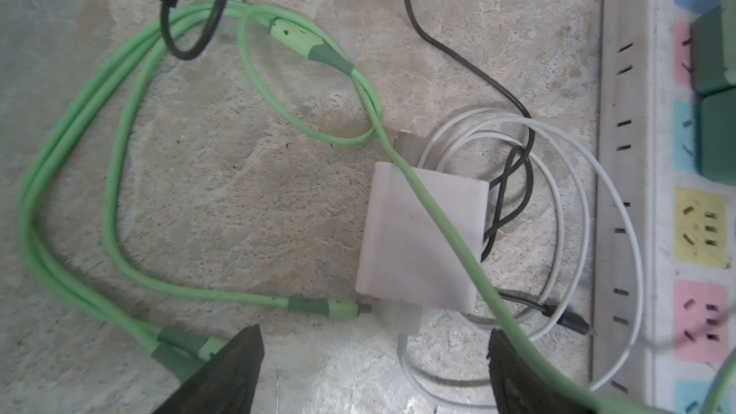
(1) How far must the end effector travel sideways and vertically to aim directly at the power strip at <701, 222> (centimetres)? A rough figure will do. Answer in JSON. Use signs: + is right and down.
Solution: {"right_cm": 17, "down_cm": -1}
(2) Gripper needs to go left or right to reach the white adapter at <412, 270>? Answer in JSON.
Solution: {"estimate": "right"}
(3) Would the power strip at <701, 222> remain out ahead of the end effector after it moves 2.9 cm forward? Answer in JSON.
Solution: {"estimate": true}
